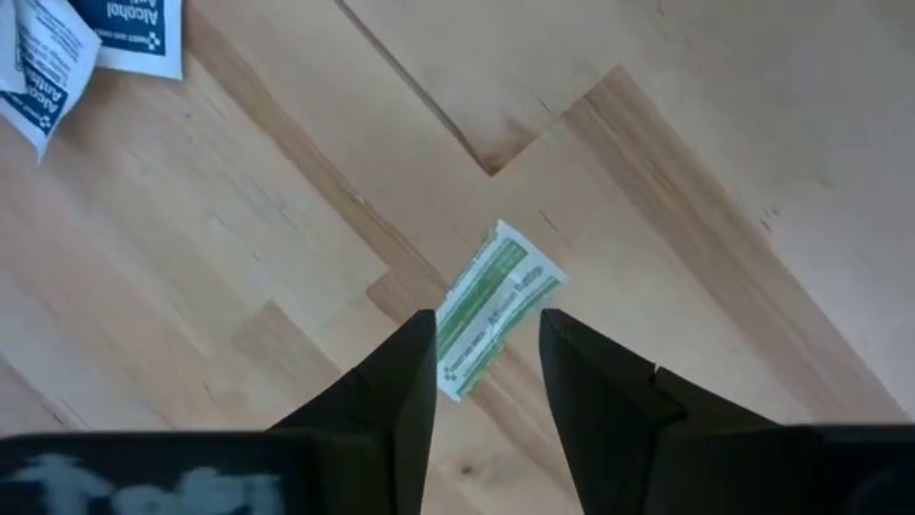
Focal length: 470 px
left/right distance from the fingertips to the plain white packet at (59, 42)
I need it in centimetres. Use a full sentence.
Laterally, the plain white packet at (59, 42) lies away from the gripper tips by 12.8 centimetres to the left.
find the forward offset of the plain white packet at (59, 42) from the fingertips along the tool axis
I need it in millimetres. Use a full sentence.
Counting only the direction the gripper points, the plain white packet at (59, 42) is ahead of the jaw tips by 53 millimetres.
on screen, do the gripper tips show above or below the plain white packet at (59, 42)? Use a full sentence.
The gripper tips appear below the plain white packet at (59, 42) in the photo.
